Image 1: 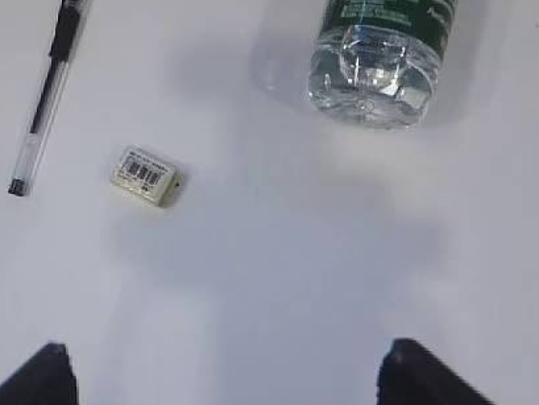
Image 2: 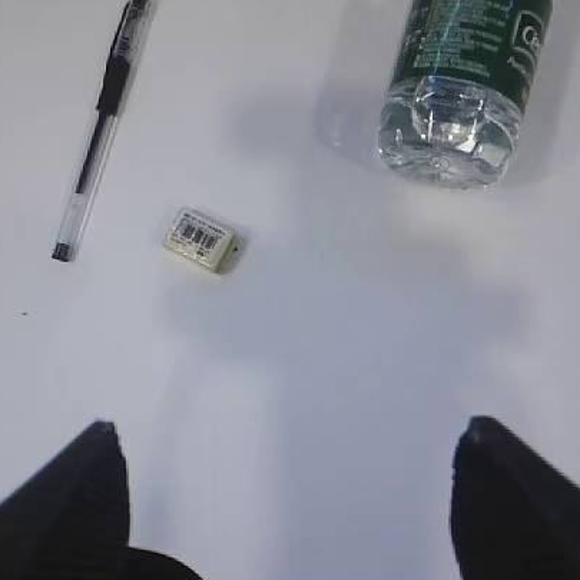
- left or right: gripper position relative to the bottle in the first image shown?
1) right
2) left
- 2) left
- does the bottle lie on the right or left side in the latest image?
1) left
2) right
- 2) right
